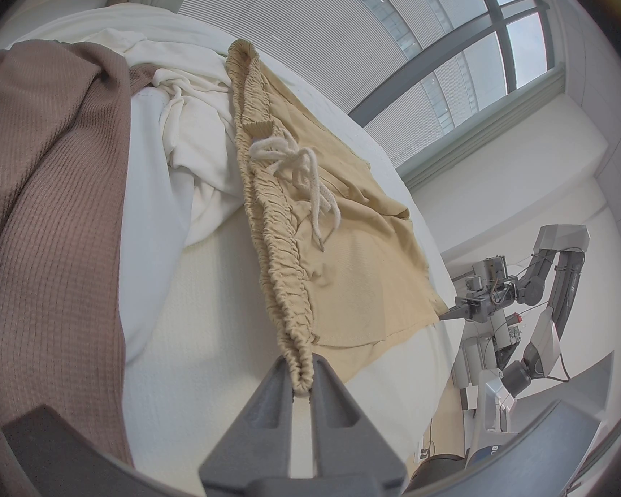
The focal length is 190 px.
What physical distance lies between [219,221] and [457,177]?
7.529 feet

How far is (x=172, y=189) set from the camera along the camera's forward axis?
3.81 inches

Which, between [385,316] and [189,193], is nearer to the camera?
[189,193]

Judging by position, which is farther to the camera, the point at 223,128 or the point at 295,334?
the point at 223,128

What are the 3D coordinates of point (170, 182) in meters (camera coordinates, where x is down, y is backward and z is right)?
(-0.044, -0.098, -0.089)

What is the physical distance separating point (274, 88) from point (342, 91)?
122.4cm

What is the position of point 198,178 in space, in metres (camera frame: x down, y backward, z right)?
(-0.049, -0.112, -0.076)

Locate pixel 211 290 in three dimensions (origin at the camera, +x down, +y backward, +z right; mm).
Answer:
(25, -101, -60)

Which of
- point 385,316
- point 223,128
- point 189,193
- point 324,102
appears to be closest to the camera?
point 189,193

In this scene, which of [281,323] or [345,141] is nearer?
[281,323]

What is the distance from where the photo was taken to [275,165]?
4.84 inches

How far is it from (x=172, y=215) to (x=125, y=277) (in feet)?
0.147

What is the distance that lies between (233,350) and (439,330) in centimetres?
48.9

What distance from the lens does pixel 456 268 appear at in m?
1.950

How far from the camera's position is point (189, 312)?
0.087 meters

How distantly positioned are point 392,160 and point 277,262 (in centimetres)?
196.2

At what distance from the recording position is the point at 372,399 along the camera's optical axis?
14.6cm

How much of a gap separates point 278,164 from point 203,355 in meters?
0.128

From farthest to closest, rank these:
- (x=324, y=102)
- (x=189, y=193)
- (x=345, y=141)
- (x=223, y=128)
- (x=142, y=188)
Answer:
(x=324, y=102)
(x=345, y=141)
(x=223, y=128)
(x=189, y=193)
(x=142, y=188)

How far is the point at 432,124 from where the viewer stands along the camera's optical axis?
52.47 inches

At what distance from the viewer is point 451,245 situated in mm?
1661

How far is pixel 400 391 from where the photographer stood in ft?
0.596

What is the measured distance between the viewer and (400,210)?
0.332 metres
